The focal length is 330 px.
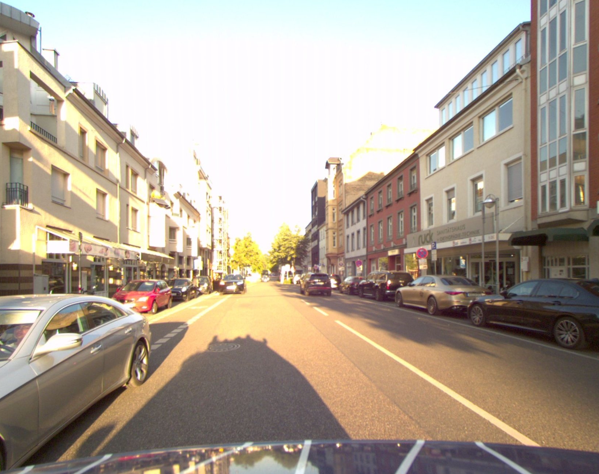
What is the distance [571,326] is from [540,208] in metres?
7.44

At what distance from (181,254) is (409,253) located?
26677 millimetres

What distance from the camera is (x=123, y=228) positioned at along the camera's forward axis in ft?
74.6

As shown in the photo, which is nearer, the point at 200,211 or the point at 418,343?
the point at 418,343

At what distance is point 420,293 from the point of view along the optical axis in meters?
12.8

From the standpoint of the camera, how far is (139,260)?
73.5ft

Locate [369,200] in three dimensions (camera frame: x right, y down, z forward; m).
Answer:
(7.23, -3.62, 34.50)

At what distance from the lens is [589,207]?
35.2 feet

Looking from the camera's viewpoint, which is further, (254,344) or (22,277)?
(22,277)

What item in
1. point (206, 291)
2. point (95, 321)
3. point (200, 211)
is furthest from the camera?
point (200, 211)

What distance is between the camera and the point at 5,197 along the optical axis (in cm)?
1354

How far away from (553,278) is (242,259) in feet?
156

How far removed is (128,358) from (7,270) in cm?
1239

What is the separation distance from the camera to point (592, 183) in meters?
10.8

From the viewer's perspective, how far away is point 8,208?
13.2 m

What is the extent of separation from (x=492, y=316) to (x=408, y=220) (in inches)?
661

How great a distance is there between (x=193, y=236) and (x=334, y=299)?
27.8 meters

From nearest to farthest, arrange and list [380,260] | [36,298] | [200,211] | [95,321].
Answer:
[95,321], [36,298], [380,260], [200,211]

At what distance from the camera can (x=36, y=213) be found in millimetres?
14206

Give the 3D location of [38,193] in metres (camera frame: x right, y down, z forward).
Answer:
(-10.81, -1.71, 14.45)

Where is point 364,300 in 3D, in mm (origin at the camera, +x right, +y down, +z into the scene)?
(3998, 3893, 19912)

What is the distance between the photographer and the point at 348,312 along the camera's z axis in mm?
13313

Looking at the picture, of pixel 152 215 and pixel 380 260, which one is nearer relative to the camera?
pixel 152 215
